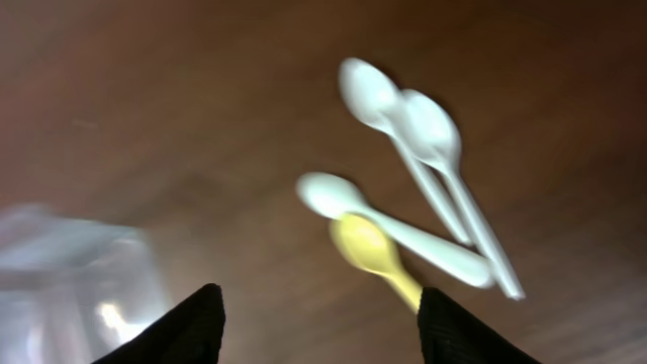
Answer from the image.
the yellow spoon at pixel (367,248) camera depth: 0.258m
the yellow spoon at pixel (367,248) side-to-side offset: right by 0.036m
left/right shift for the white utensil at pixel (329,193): right by 0.006m
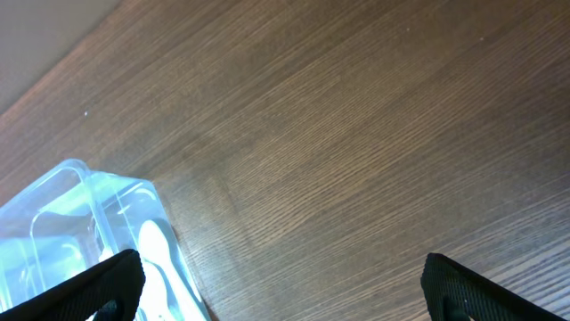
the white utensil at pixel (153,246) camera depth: 0.326m
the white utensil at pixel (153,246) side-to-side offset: left by 0.147m
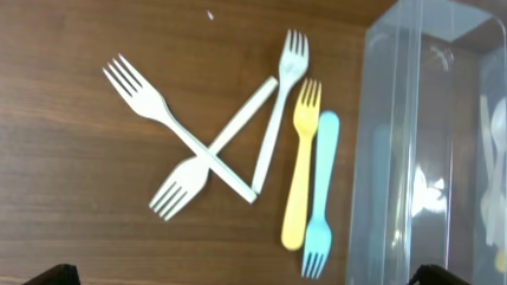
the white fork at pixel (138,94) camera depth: 0.337m
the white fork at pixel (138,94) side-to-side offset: left by 0.098m
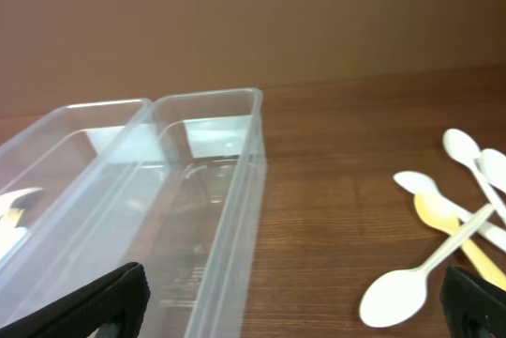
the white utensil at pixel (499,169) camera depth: 0.329m
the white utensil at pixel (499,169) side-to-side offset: right by 0.223m
